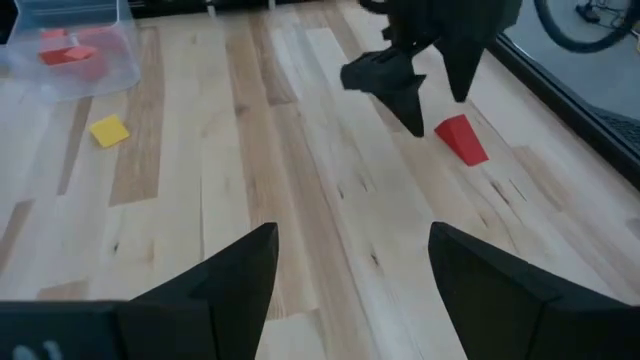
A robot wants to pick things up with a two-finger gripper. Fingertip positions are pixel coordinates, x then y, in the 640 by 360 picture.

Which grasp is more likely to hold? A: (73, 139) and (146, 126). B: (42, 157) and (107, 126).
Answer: A

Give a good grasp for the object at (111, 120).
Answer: [[85, 143], [132, 121]]

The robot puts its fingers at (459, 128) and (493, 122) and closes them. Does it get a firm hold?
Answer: No

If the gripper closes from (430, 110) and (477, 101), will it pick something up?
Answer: No

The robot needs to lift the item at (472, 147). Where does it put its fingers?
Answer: [[428, 142], [482, 130]]

